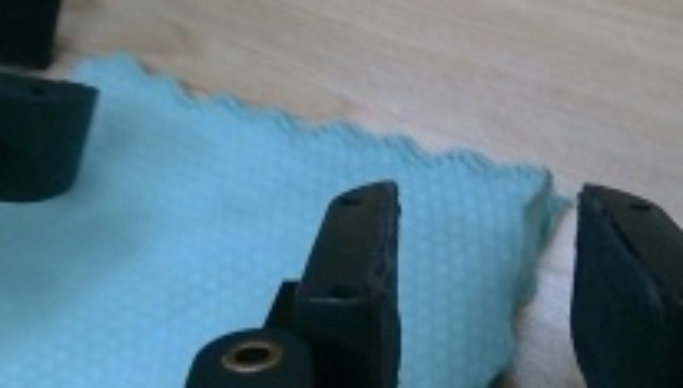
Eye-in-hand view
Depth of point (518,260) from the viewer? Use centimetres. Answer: 12.8 centimetres.
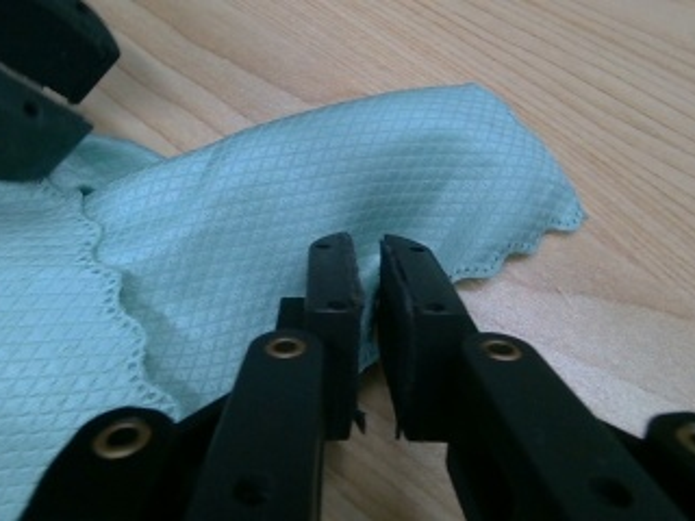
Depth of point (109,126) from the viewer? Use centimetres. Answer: 13.0 centimetres.
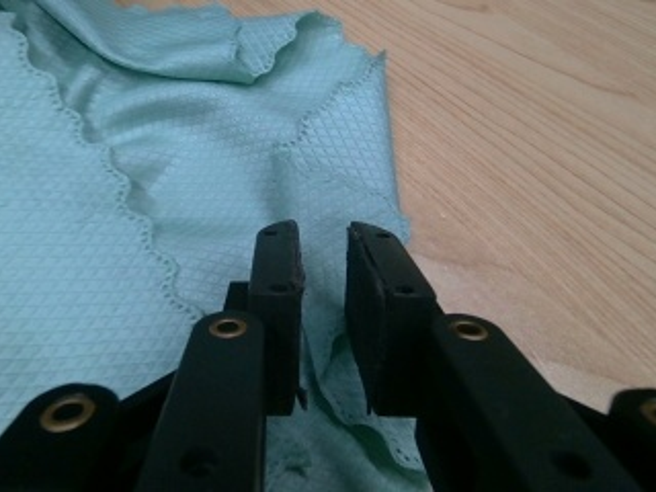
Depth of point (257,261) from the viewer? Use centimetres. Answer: 8.0 centimetres.
